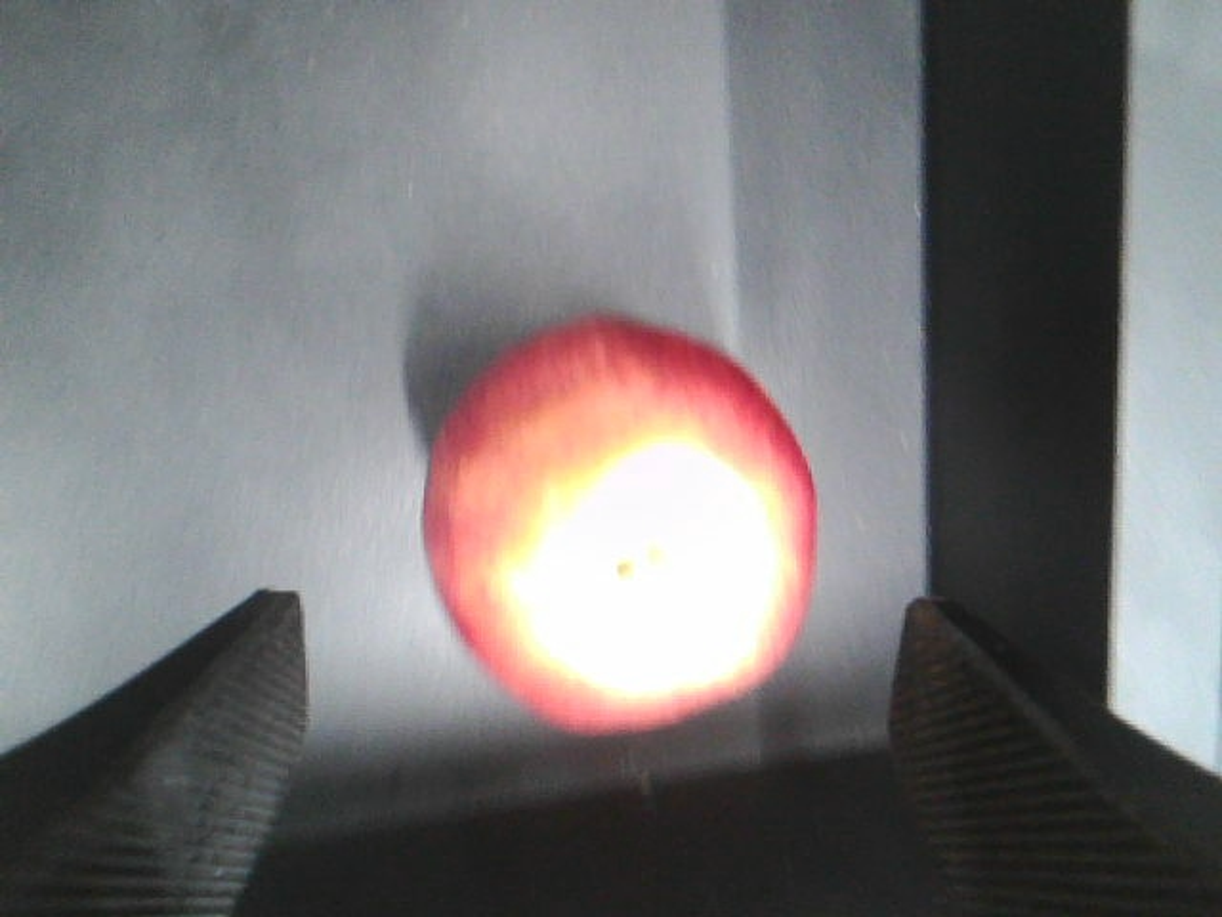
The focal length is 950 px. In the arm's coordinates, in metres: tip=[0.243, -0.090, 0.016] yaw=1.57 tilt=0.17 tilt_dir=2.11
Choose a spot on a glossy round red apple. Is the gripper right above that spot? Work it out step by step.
Glossy round red apple: pixel (621, 526)
Going straight down, the gripper lands at: (580, 538)
Offset right in the picture ≈ 0.007 m
Offset up in the picture ≈ 0.002 m
Picture right, in the arm's axes = (cos(yaw), sin(yaw)) = (cos(1.57), sin(1.57)) = (0.001, 1.000)
Picture up, in the arm's axes = (-sin(yaw), cos(yaw)) = (-1.000, 0.001)
Move = offset right × picture right + offset up × picture up = 0.007 × (0.001, 1.000) + 0.002 × (-1.000, 0.001) = (-0.002, 0.007) m
Target = tip + move = (0.243, -0.090) + (-0.002, 0.007) = (0.241, -0.083) m
Length of the move = √((-0.002)² + 0.007²) = 0.007 m
Lined up (within 0.02 m)? 0.007 < 0.02, so yes
